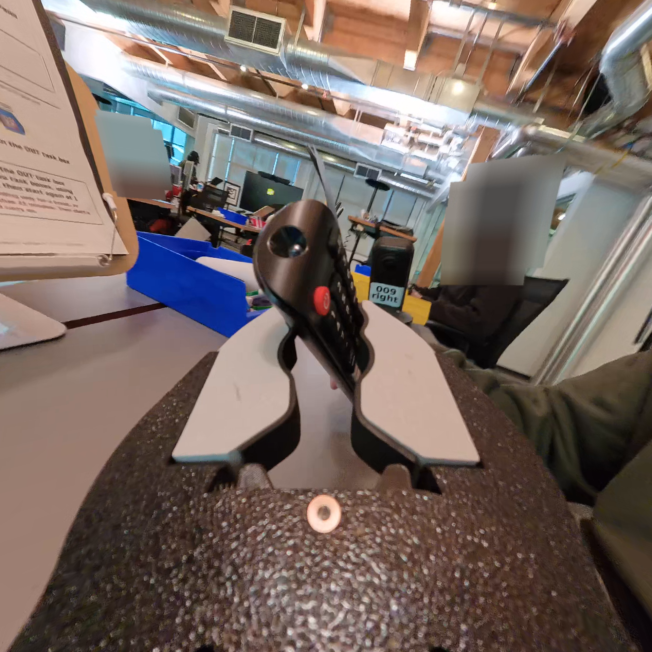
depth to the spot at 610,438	32.0 centimeters
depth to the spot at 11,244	22.5 centimeters
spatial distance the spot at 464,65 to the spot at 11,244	460.0 centimeters
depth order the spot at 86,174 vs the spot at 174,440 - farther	The spot at 86,174
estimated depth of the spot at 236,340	9.8 centimeters
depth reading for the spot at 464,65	319.4 centimeters
